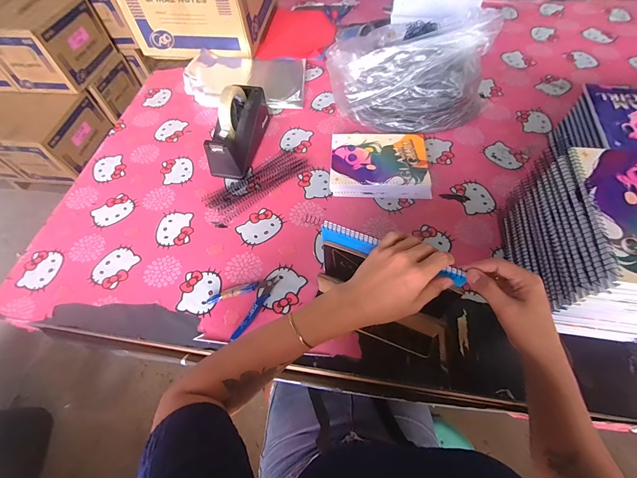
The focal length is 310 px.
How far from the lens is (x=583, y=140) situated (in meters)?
0.580

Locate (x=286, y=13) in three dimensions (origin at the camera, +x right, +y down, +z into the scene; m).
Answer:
(-0.109, -0.757, 1.038)

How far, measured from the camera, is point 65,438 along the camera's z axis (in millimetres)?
1206

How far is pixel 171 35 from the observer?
89.3 centimetres

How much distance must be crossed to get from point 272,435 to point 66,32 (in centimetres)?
212.5

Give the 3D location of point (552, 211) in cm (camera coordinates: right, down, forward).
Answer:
(32.9, -3.8, 43.5)

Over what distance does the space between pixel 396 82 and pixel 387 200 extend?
248 millimetres

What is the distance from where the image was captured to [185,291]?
54.9 centimetres

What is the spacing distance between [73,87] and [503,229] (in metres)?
2.102

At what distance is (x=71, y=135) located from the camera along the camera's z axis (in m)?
1.667

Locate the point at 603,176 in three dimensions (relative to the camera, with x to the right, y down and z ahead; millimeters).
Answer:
(357, -78, 388)

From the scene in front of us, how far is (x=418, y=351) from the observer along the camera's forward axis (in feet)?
1.578

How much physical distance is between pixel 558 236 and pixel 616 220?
0.213 feet

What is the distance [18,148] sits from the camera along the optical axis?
157.4cm

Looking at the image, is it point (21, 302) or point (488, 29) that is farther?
point (488, 29)

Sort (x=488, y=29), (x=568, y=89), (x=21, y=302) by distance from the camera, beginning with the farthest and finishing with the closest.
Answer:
1. (x=568, y=89)
2. (x=488, y=29)
3. (x=21, y=302)

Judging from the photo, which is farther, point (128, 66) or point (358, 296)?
point (128, 66)

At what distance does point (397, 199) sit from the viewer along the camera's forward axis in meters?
0.633

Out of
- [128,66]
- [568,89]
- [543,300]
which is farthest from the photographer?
[128,66]

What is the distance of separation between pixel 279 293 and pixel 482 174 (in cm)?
49.2

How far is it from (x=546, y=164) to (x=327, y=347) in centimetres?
42.8

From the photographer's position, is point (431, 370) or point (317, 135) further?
point (317, 135)

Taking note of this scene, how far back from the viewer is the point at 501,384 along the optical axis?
1.517 ft
